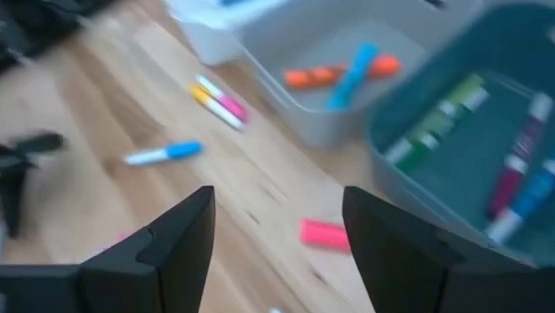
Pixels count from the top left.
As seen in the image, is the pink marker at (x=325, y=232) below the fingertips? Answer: yes
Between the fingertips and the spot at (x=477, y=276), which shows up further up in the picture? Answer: the fingertips
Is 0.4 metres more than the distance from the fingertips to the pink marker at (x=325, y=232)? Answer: yes
